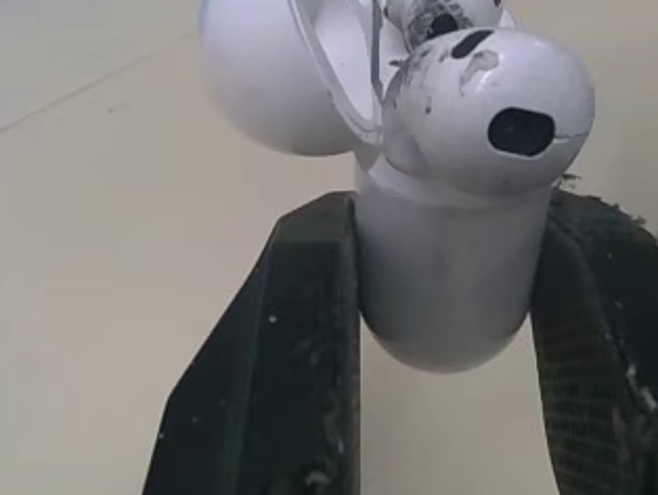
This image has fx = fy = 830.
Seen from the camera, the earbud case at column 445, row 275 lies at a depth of 81 millimetres.
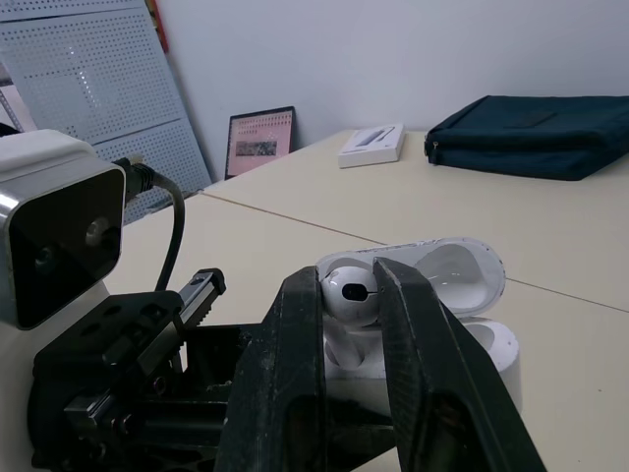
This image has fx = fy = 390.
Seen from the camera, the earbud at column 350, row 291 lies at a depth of 90 millimetres.
